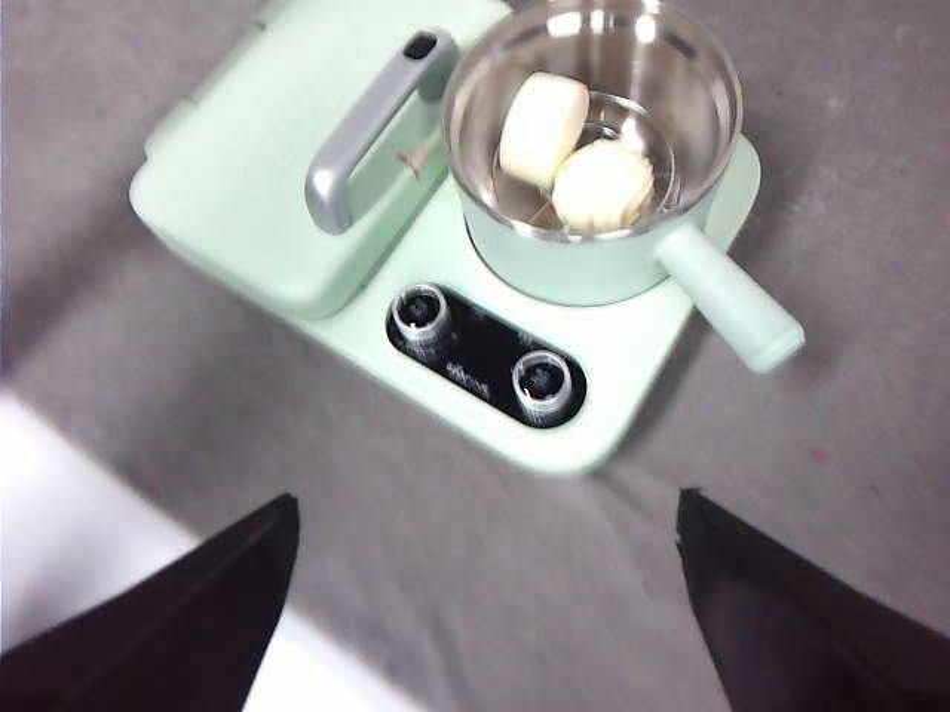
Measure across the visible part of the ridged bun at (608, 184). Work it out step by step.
True span ≈ 5.3 cm
Opposite edges: (554, 184), (652, 184)
Apparent span = 652 − 554 = 98 px
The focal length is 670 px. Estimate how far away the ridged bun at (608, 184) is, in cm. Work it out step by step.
Depth = focal length × true span / apparent span = 670 × 5.3 / 98 = 36.2 cm
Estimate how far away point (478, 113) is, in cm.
37.5
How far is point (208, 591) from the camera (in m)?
0.090
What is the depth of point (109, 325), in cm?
50.3
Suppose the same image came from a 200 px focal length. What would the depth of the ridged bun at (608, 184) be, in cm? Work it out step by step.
Depth = focal length × true span / apparent span = 200 × 5.3 / 98 = 10.8 cm
